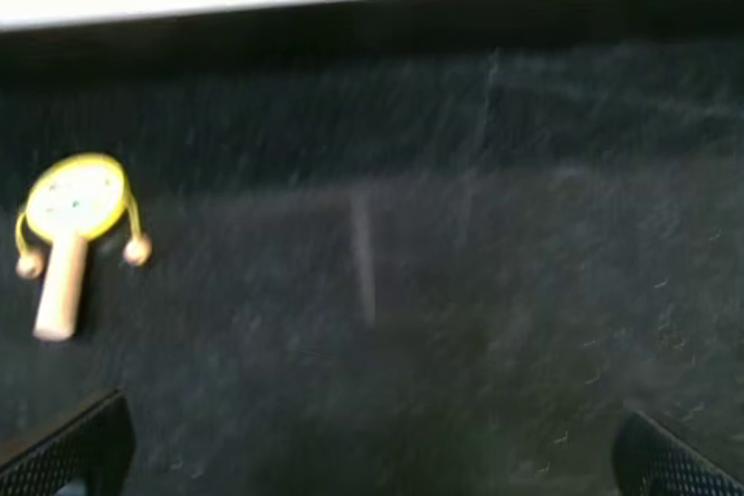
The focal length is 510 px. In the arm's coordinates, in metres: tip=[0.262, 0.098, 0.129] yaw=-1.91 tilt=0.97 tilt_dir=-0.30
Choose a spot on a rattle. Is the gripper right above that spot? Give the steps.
Rattle: pixel (81, 197)
Where the gripper would land: (388, 458)
Error right in the picture: about -0.157 m
Error up in the picture: about 0.117 m
Picture right, in the arm's axes = (cos(yaw), sin(yaw)) = (cos(-1.91), sin(-1.91)) = (-0.333, -0.943)
Picture up, in the arm's axes = (-sin(yaw), cos(yaw)) = (0.943, -0.333)
Move = error right * picture right + error up * picture up = -0.157 * (-0.333, -0.943) + 0.117 * (0.943, -0.333) = (0.163, 0.109) m
New position = tip + move = (0.262, 0.098) + (0.163, 0.109) = (0.425, 0.207) m
Distance to move = sqrt(0.163^2 + 0.109^2) = 0.196 m
Lined up (within 0.02 m)? 0.196 >= 0.02, so no
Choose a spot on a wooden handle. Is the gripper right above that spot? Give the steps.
Wooden handle: pixel (67, 259)
Where the gripper would land: (388, 458)
Error right in the picture: about -0.153 m
Error up in the picture: about 0.082 m
Picture right, in the arm's axes = (cos(yaw), sin(yaw)) = (cos(-1.91), sin(-1.91)) = (-0.333, -0.943)
Picture up, in the arm's axes = (-sin(yaw), cos(yaw)) = (0.943, -0.333)
Move = error right * picture right + error up * picture up = -0.153 * (-0.333, -0.943) + 0.082 * (0.943, -0.333) = (0.128, 0.117) m
New position = tip + move = (0.262, 0.098) + (0.128, 0.117) = (0.390, 0.215) m
Distance to move = sqrt(0.128^2 + 0.117^2) = 0.173 m
Lined up (within 0.02 m)? 0.173 >= 0.02, so no
